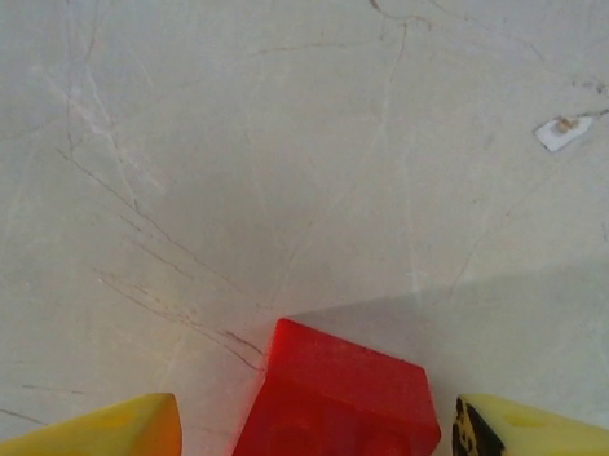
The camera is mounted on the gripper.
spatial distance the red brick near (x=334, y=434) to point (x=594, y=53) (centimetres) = 7.5
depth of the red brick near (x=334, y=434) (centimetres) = 8.3
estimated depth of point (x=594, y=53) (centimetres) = 8.0
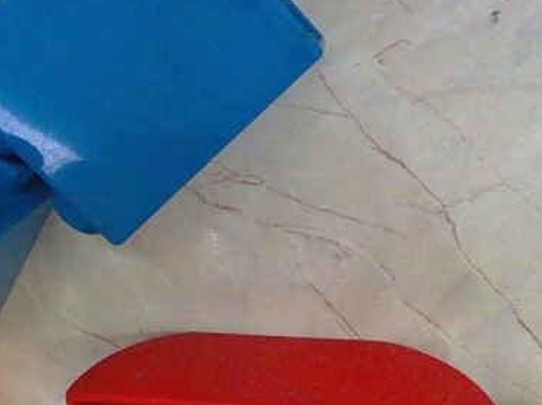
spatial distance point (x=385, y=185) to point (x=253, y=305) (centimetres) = 3.0
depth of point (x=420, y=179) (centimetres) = 8.7
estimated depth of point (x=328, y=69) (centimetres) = 8.3
